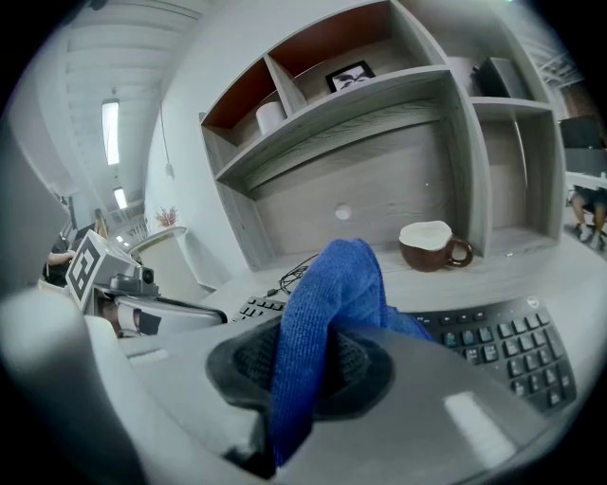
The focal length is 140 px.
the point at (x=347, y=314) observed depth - 9.2 cm
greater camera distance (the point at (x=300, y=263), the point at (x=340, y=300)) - The point at (x=300, y=263)
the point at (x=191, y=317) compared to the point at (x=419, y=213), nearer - The point at (x=191, y=317)
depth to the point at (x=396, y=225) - 34.4 cm
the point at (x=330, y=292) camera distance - 8.2 cm
